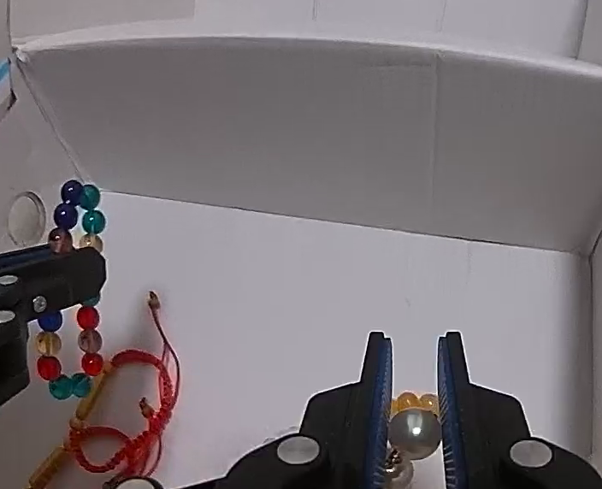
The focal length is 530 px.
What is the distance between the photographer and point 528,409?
0.220m

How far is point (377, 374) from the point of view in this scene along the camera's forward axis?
0.106 metres

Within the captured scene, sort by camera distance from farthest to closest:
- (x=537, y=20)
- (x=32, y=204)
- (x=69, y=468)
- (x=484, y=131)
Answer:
(x=537, y=20), (x=32, y=204), (x=69, y=468), (x=484, y=131)

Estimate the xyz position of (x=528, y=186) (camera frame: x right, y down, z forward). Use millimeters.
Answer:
(108, -27, 234)

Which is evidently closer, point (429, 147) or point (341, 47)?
point (341, 47)

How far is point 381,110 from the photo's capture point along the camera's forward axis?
227 mm

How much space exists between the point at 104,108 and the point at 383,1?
247 mm

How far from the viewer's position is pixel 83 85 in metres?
0.268

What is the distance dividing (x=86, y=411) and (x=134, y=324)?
0.188 ft

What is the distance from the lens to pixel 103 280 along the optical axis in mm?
188

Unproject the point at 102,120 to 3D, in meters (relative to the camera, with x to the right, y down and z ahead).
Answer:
(-0.119, -0.069, 0.288)

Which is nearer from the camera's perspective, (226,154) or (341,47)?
(341,47)

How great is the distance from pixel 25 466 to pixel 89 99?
20.6 cm

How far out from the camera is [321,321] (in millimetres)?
269

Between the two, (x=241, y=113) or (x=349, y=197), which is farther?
(x=349, y=197)

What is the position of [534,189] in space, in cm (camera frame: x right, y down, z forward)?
(11.1, -2.6, 23.4)

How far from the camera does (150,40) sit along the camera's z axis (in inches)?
9.15

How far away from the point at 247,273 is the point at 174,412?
3.40 inches

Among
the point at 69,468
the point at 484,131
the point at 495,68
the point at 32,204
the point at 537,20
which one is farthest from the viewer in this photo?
the point at 537,20

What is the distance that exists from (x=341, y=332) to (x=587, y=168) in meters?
0.144

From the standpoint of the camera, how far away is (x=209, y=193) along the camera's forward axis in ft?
1.038

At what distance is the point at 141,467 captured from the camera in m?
0.237

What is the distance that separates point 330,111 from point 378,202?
0.205ft
